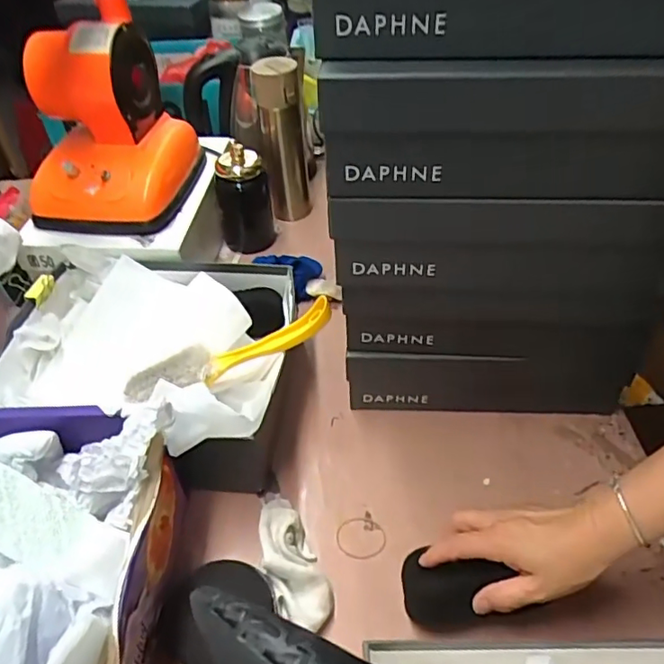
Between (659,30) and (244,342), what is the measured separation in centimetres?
52.5

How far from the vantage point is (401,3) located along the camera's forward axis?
1.168 ft

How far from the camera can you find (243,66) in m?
0.833

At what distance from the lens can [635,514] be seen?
0.409 metres

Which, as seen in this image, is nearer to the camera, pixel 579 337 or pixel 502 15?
pixel 502 15

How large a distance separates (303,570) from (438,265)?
29.2 cm

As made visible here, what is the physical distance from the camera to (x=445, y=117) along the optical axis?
38.8 cm

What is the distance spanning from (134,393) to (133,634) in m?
0.225

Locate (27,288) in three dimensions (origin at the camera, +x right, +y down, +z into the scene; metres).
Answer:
(-0.357, -0.051, 0.672)

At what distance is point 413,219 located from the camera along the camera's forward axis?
1.495 ft

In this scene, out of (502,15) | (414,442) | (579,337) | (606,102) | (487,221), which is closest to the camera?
(502,15)

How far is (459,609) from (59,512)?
1.056 ft

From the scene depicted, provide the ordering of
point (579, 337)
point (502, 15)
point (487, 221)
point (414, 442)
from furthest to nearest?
point (414, 442)
point (579, 337)
point (487, 221)
point (502, 15)

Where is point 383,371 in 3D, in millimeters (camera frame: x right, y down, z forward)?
(55, 42, 610)

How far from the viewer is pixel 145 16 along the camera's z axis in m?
1.061

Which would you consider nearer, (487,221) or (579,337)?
(487,221)

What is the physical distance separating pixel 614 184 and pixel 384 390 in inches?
12.26

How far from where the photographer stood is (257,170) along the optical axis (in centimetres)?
78.6

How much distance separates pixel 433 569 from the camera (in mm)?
483

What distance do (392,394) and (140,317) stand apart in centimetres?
33.8

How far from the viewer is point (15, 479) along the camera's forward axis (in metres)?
0.424

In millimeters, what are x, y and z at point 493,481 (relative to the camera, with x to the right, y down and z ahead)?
(167, 155, 593)

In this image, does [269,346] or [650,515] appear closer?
[650,515]
